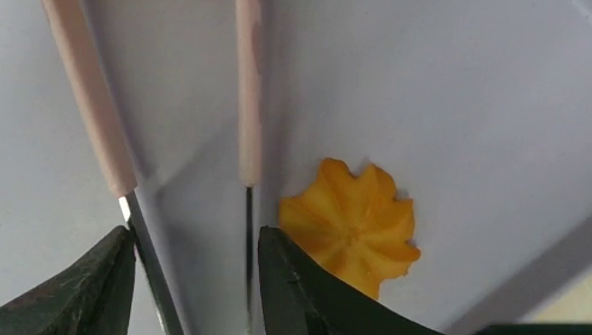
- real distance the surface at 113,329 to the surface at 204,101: 0.074m
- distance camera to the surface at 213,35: 0.153m
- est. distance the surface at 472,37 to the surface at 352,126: 0.042m
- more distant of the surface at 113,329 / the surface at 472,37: The surface at 472,37
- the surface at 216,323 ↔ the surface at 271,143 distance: 0.062m
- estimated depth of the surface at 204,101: 0.156m
